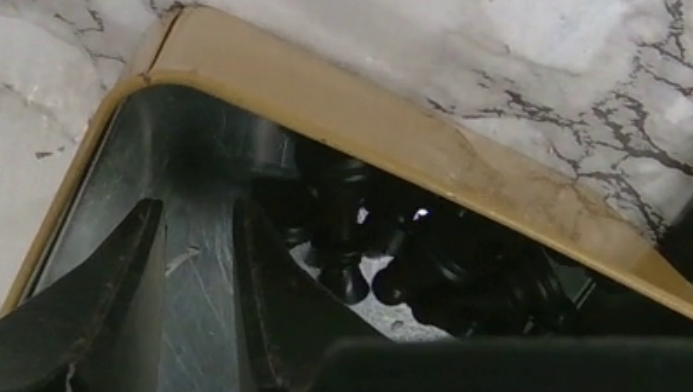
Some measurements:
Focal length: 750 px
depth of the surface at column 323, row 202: 155 millimeters.
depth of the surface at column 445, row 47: 158 millimeters.
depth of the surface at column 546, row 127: 168 millimeters.
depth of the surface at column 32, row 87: 151 millimeters.
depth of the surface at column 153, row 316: 125 millimeters.
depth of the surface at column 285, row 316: 89 millimeters.
